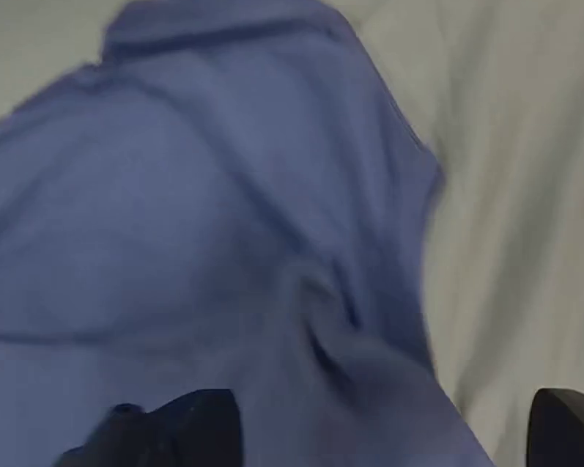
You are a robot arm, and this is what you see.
> Okay, the spot at pixel (x=523, y=173) versus the spot at pixel (x=92, y=265): which one's closer to the camera? Tell me briefly.
The spot at pixel (x=523, y=173) is closer to the camera.
> Okay, the spot at pixel (x=25, y=62) versus the spot at pixel (x=223, y=252): which one's closer to the camera? Tell me briefly.
The spot at pixel (x=223, y=252) is closer to the camera.
> Okay, the spot at pixel (x=467, y=243) versus the spot at pixel (x=413, y=75): which one's closer to the camera? Tell me briefly.
The spot at pixel (x=467, y=243) is closer to the camera.
